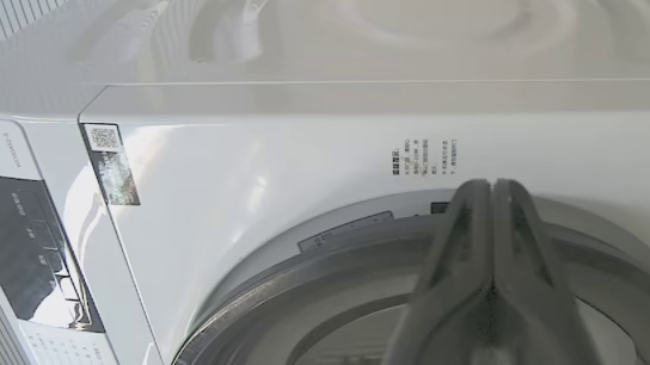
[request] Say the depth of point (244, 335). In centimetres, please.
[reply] 47.4cm.
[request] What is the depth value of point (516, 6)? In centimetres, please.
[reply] Point (516, 6) sits about 61.0cm away.
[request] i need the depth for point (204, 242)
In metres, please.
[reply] Approximately 0.477m.
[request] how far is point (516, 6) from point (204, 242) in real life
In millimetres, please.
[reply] Around 400mm.
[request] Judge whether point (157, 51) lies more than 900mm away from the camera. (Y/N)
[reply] N
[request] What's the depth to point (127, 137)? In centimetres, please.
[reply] About 43.9cm from the camera.
